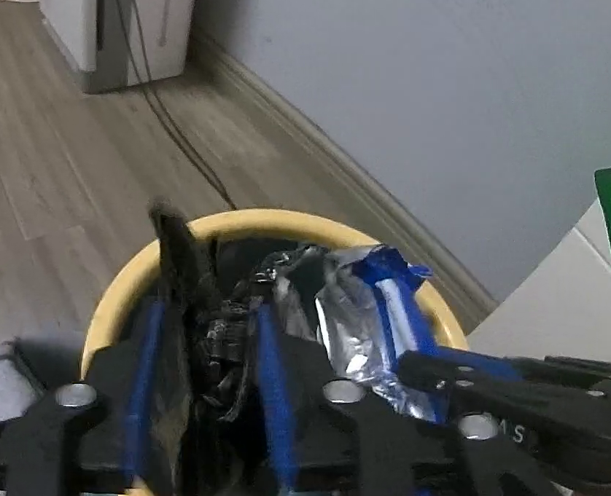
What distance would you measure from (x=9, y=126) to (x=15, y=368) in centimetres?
61.8

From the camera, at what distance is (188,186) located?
695 mm

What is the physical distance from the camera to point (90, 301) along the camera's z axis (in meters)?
0.52

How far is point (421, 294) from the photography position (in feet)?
1.09

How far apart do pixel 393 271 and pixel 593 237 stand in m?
0.24

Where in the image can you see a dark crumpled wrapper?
(205, 359)

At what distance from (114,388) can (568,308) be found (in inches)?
17.14

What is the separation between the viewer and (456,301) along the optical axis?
2.176 feet

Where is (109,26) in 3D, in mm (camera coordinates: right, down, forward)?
(-346, -403, 686)

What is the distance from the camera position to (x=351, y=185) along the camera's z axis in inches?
29.33

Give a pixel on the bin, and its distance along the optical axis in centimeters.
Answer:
(125,293), 25.7 centimeters

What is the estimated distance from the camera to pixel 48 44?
0.85 m

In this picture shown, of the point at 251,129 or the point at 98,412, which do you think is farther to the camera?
the point at 251,129

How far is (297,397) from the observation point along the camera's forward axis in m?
0.09

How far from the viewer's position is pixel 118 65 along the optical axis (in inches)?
30.04

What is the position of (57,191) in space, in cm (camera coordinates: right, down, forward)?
(-37.5, -8.1, 60.4)

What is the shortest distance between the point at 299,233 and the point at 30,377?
0.22m

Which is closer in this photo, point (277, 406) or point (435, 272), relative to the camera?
point (277, 406)

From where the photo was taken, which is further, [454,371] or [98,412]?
[454,371]
